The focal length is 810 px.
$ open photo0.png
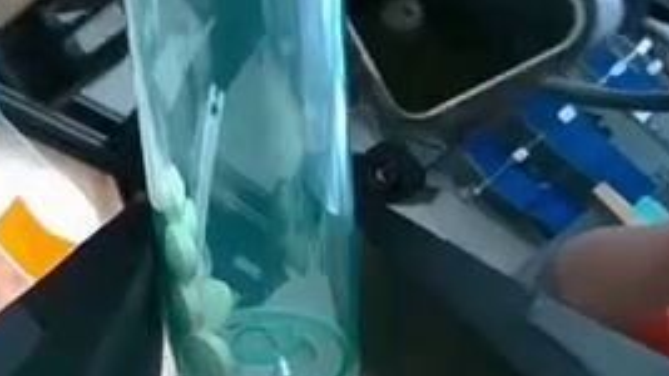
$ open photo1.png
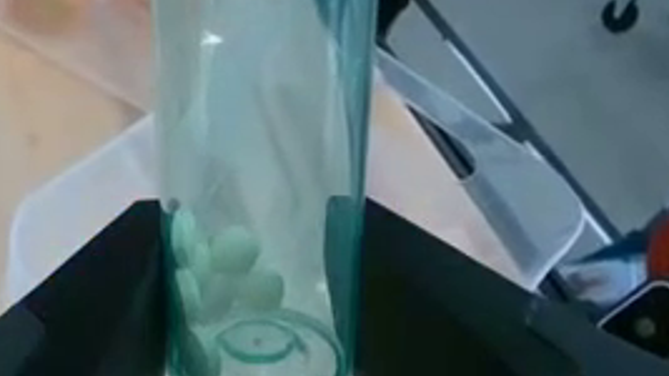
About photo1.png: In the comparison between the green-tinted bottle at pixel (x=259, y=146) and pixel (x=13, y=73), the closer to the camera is the green-tinted bottle at pixel (x=259, y=146).
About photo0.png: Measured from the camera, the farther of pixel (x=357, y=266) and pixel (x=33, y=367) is pixel (x=357, y=266).
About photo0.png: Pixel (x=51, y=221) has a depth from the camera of 39.5 centimeters.
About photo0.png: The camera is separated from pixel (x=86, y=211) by 42.1 centimeters.
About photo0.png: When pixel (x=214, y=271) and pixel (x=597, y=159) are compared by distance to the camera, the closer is pixel (x=214, y=271).
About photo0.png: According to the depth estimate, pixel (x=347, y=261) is 9.7 centimeters from the camera.
